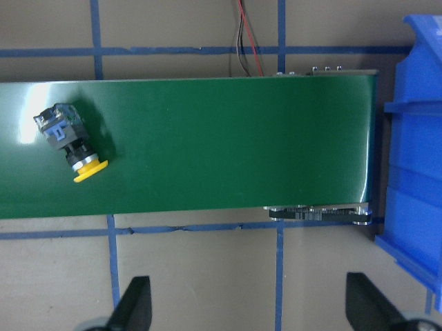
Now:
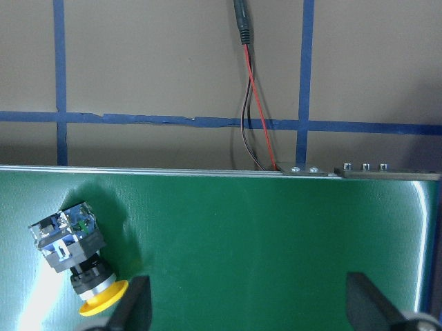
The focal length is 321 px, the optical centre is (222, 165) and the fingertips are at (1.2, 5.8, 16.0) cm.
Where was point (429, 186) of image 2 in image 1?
[369, 80]
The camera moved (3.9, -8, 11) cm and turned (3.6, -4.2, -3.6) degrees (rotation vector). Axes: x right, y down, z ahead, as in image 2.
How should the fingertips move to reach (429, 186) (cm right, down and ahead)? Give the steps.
In image 1: (369, 80)
Lens distortion: small
With the camera's turn undone = (369, 80) rotated by (-3.6, 4.2, 3.6) degrees = (401, 109)
Shift in y = 109 - 186 = -77 px
Pixels from centre = 109 - 165 = -56 px
Depth = (focal length * move down - pixels from centre * move ahead) / shift = (321 * (-8) - (-56) * 11) / (-77) = (-2568 - (-616)) / (-77) = -1952 / (-77) = 25.4 cm
Right of the camera = (x - centre x) * depth / focal length = (429 - 222) * 25.4 / 321 = 16.4 cm
Down from the camera = (y - centre y) * depth / focal length = (186 - 165) * 25.4 / 321 = 1.7 cm
Offset = (right, down, depth) - fingertips = (16.4, 1.7, 25.4) - (1.2, 5.8, 16.0) = (15.2, -4.1, 9.4) cm
Would closing now pinch that exact spot? no
